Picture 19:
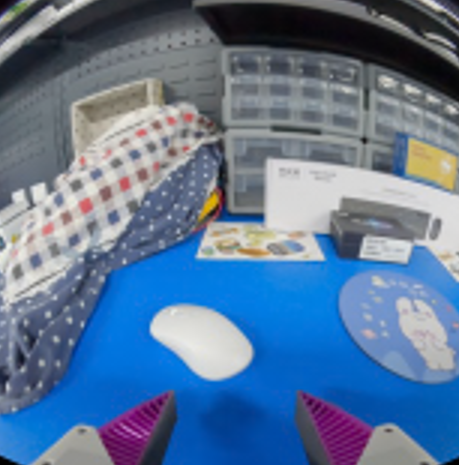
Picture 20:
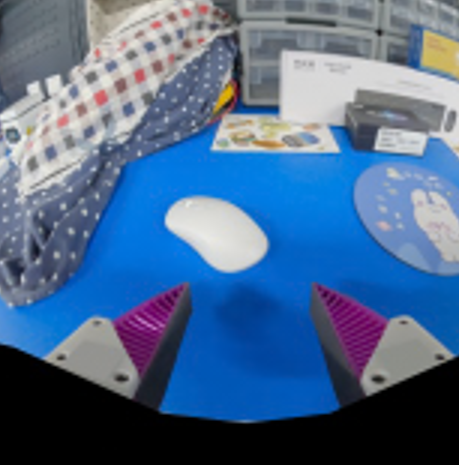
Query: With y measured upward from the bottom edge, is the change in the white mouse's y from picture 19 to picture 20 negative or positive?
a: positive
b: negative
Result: a
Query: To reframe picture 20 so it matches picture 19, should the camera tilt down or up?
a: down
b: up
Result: b
